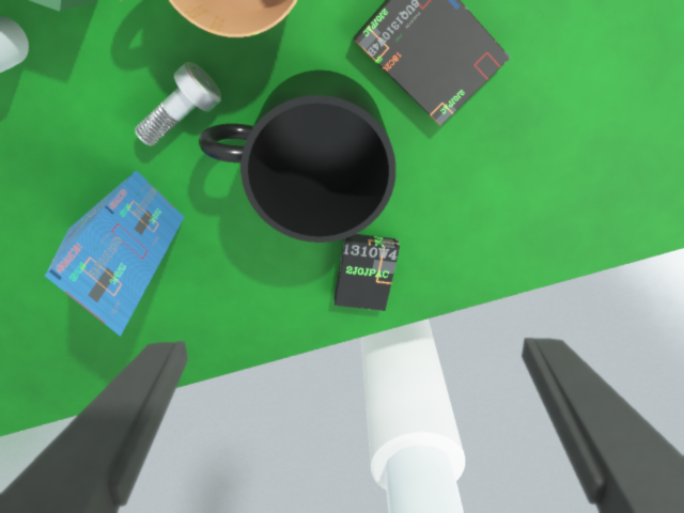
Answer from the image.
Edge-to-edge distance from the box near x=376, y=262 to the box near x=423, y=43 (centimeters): 9.3 cm
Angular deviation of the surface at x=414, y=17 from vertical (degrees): 90 degrees
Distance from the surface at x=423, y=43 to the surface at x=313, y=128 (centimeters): 8.8 cm
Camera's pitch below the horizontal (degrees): 60 degrees
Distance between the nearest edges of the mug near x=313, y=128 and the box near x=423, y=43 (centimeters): 1.8 cm
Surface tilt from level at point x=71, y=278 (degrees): 90 degrees
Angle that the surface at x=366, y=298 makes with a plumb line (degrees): 90 degrees
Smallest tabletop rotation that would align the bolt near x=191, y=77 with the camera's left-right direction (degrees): 39 degrees
